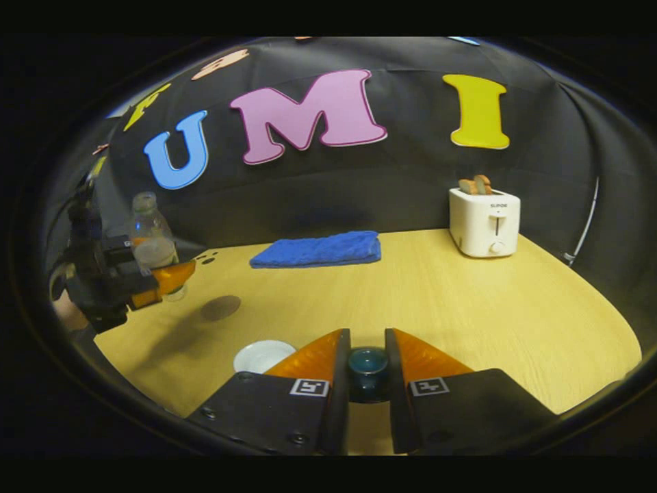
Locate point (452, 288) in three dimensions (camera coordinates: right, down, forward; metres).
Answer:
(0.219, 0.086, 0.339)

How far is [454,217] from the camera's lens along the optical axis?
489 millimetres

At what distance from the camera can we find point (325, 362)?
0.098 m

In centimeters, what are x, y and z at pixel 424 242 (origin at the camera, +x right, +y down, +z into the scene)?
(25.9, -1.3, 54.9)

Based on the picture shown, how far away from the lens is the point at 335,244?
601 millimetres

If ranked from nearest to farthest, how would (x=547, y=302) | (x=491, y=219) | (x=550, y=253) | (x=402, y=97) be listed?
(x=547, y=302) → (x=491, y=219) → (x=402, y=97) → (x=550, y=253)

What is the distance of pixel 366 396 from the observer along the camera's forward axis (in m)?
0.090

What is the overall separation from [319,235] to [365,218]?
159mm

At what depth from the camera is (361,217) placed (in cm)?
62.3

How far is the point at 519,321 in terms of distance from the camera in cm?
20.6

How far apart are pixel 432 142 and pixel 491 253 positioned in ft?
1.107

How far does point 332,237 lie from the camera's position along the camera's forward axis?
2.138 ft

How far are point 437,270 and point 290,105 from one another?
56.8 cm

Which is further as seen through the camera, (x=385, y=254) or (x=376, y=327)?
(x=385, y=254)

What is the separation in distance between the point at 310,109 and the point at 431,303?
1.810 feet

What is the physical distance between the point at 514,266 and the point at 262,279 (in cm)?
59.7

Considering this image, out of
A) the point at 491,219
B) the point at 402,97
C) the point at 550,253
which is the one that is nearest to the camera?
the point at 491,219

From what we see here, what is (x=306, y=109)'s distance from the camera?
43.9 centimetres

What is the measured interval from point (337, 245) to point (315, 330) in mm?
315

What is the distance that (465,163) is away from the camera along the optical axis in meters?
0.450

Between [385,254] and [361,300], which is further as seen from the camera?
[385,254]

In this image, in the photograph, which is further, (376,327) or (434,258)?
(434,258)

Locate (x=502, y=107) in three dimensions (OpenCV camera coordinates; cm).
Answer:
(41.5, -42.1, 30.8)
